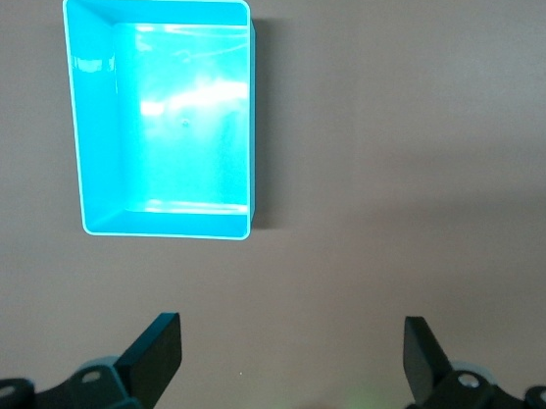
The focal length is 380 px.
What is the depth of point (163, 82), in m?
0.597
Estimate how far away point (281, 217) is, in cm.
64.0
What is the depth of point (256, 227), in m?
0.644
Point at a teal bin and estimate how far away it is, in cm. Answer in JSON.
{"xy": [80, 151], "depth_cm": 53.6}
